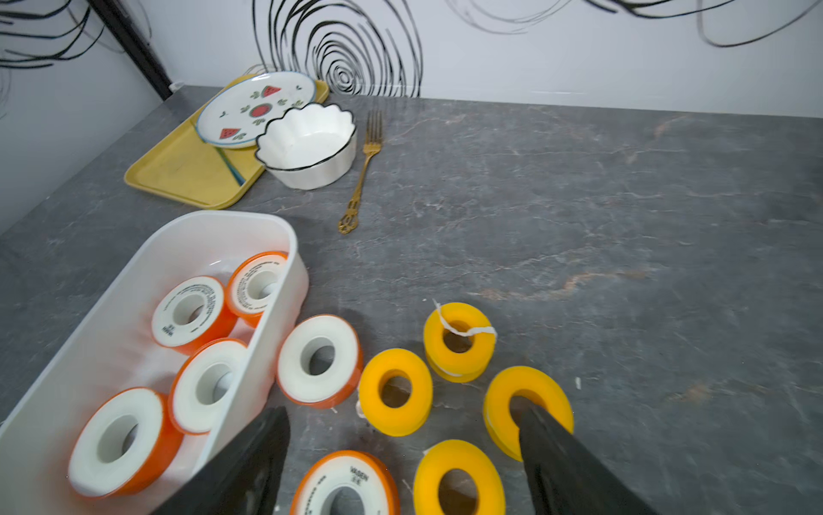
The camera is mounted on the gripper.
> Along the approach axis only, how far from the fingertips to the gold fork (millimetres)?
264 millimeters
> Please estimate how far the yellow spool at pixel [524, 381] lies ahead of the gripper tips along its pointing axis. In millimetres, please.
93 millimeters
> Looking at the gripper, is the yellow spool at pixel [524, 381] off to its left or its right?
right
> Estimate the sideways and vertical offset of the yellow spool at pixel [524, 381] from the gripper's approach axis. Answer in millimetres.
91 millimeters to the right, 88 millimeters down
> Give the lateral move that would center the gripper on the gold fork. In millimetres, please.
70 millimeters to the left
